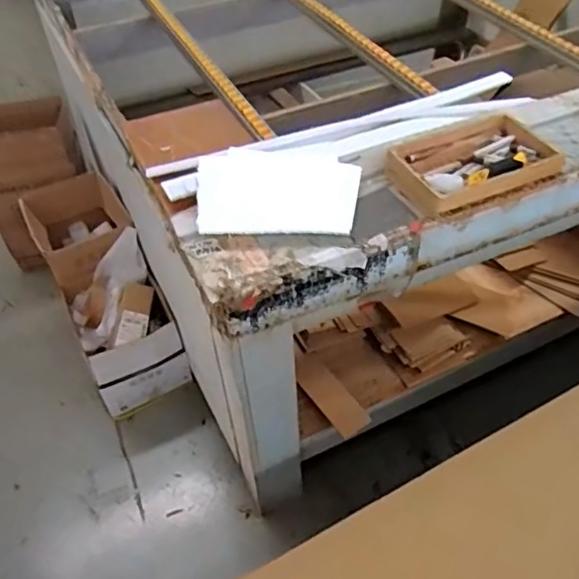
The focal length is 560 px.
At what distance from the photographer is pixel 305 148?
110.5 cm

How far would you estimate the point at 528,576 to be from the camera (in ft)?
2.196

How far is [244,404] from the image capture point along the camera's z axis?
1128mm

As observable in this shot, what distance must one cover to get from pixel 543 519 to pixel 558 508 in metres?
0.031

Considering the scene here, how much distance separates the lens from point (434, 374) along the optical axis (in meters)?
1.410

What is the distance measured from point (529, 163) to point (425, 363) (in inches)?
22.38

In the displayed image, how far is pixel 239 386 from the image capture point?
1.092m

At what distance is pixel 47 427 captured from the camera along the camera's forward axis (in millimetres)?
1672

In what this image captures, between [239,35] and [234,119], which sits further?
[239,35]

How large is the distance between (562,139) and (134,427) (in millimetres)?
1334

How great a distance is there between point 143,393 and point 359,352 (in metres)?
0.658

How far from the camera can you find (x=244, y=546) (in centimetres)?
137.3

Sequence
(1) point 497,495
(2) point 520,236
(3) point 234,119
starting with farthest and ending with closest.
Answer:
1. (3) point 234,119
2. (2) point 520,236
3. (1) point 497,495

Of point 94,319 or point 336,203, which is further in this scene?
point 94,319

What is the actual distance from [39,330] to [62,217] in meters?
0.392

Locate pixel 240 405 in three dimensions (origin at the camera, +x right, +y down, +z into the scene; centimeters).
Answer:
(-10.1, 23.7, 114.9)

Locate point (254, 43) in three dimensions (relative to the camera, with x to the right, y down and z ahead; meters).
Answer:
(-0.130, -0.913, 2.080)

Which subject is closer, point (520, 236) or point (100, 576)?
point (520, 236)

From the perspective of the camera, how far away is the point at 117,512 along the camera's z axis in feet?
4.808

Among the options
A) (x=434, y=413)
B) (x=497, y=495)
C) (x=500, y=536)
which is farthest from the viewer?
(x=434, y=413)

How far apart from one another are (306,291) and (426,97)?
664mm

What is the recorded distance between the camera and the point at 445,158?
1.059 m

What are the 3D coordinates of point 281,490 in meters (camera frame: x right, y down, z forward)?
(-0.020, 0.500, 1.393)
